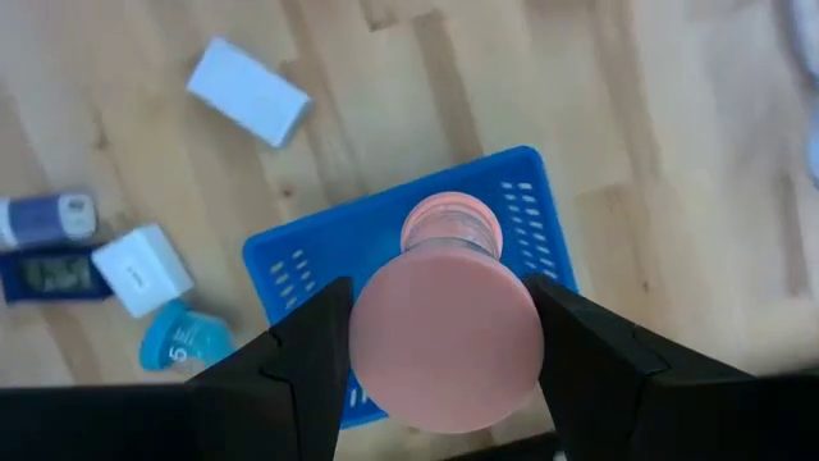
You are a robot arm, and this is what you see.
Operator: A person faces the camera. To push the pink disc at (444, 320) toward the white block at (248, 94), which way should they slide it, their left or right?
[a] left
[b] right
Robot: [b]
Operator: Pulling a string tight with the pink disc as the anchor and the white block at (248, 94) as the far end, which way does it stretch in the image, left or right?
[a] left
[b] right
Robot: [a]
